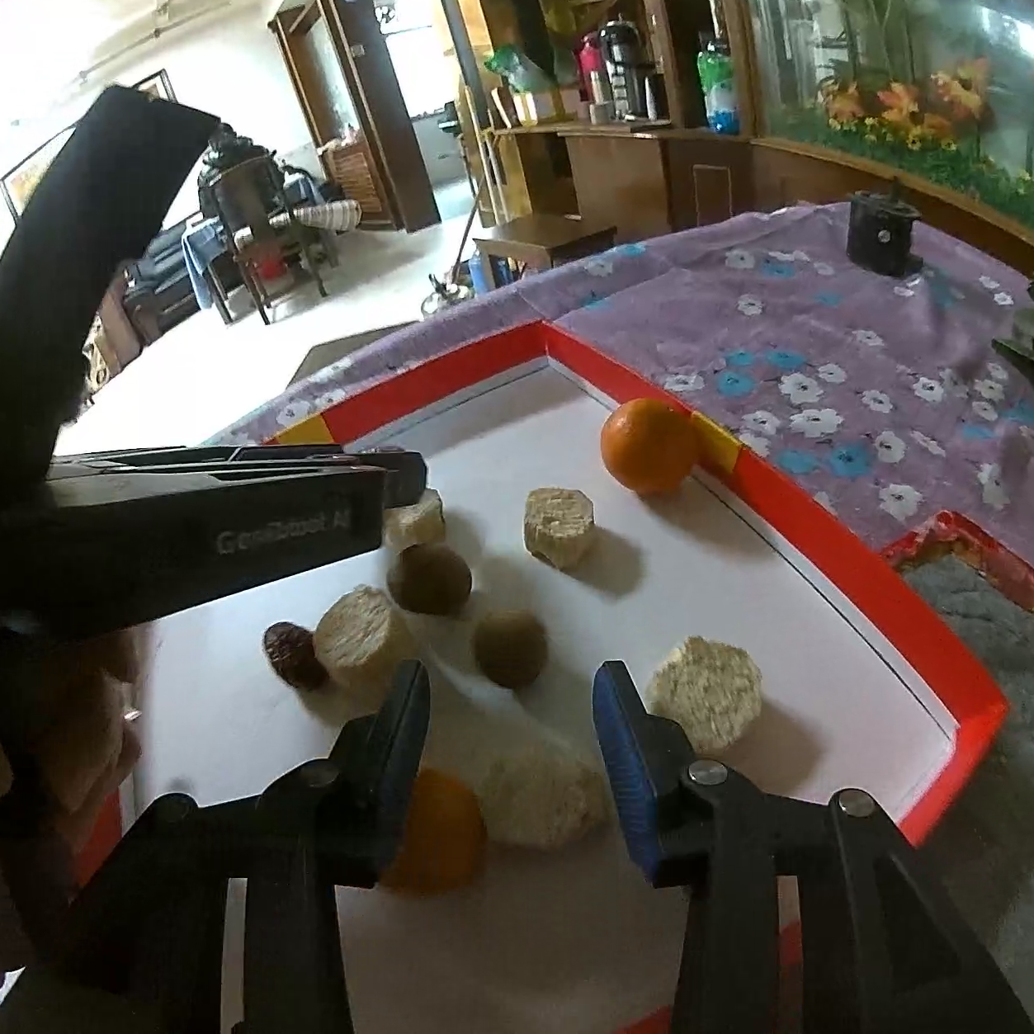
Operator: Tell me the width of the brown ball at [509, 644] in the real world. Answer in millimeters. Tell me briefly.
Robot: About 20 millimeters.
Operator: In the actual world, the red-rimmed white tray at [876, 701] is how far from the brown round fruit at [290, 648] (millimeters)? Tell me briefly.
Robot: They're about 184 millimeters apart.
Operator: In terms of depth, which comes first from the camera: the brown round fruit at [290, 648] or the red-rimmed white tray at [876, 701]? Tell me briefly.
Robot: The red-rimmed white tray sits closer.
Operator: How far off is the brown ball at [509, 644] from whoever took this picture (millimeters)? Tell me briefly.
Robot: That's 134 millimeters.
